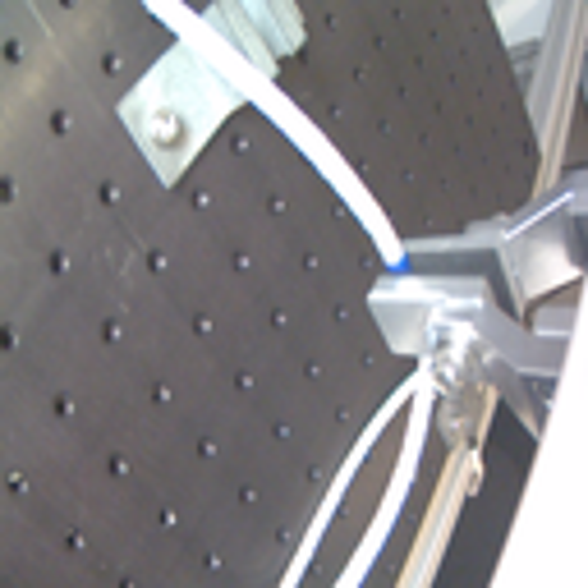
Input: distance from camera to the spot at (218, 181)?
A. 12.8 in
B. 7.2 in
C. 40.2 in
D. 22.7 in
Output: B
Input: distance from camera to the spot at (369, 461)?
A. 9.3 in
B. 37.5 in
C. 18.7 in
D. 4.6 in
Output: A
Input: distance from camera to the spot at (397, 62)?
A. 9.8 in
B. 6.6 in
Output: A
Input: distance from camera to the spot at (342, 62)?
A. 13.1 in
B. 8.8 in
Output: B
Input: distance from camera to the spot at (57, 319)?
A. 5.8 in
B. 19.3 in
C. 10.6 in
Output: A
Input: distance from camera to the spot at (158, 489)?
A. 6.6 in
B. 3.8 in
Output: A
